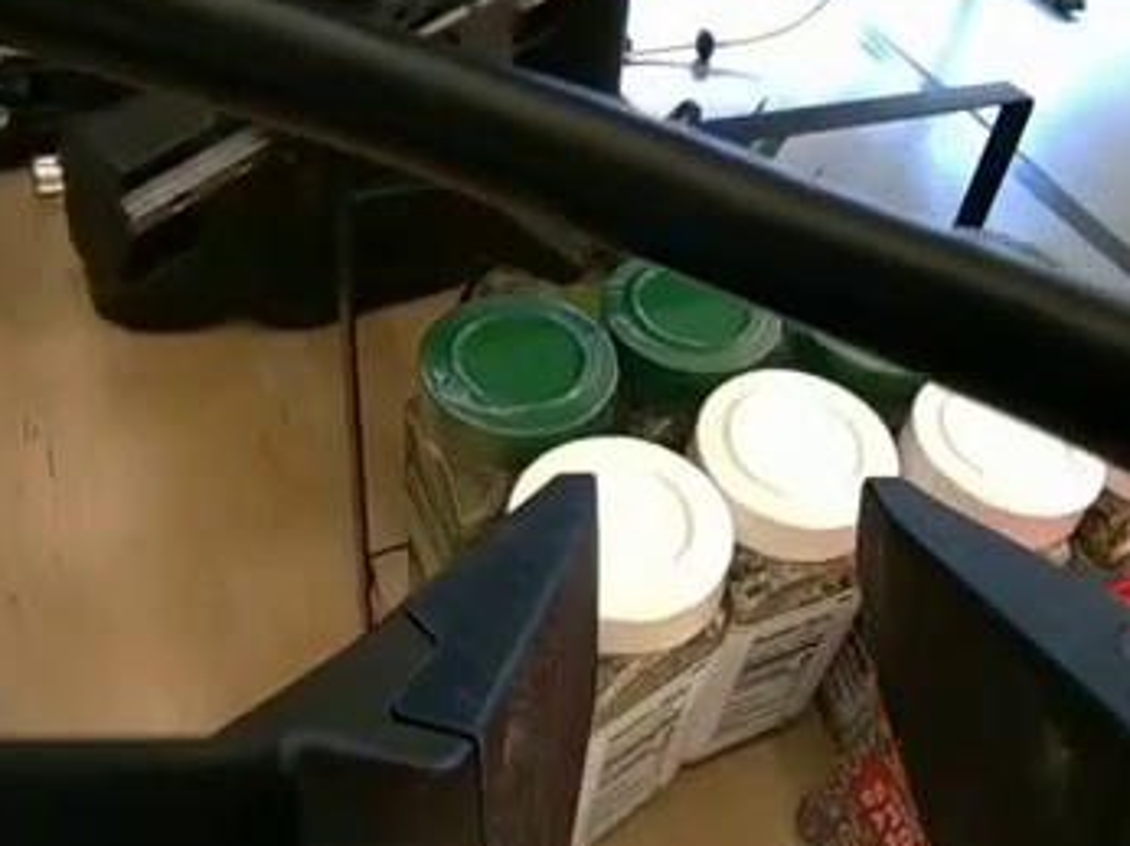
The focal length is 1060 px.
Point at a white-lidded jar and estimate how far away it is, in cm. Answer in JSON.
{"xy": [984, 462], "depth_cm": 23.2}
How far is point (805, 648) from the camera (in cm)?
25.6
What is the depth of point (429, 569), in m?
0.28
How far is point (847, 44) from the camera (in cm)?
254.0
